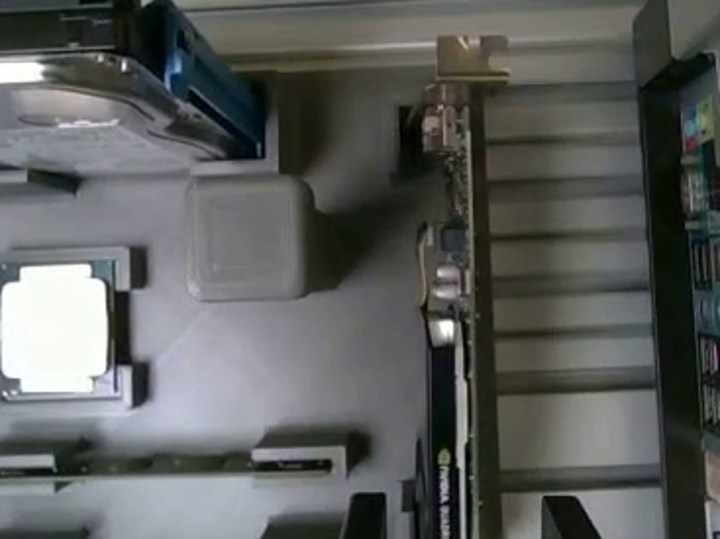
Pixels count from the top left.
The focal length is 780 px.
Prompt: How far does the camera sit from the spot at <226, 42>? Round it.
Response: 13 inches.

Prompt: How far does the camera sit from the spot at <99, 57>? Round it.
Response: 7 inches.

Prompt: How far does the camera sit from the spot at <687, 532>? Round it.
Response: 12 inches.

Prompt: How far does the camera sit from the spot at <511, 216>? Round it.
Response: 13 inches.

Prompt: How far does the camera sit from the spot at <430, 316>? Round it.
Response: 10 inches.

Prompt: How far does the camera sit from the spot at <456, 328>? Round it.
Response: 9 inches.

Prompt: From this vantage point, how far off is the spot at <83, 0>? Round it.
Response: 7 inches.

